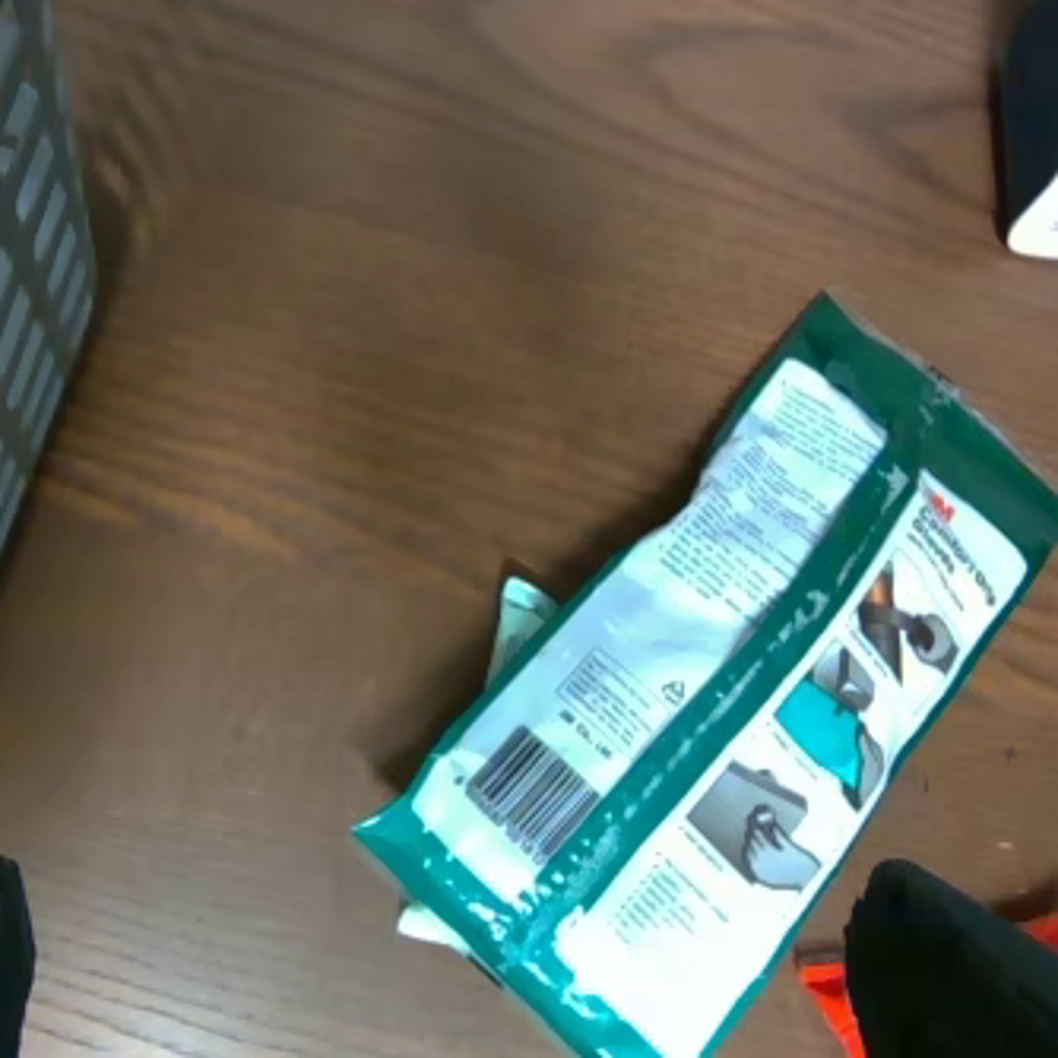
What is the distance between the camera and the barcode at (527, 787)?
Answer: Estimated at 13.3 inches.
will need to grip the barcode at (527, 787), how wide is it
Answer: I'd put it at 1.4 inches.
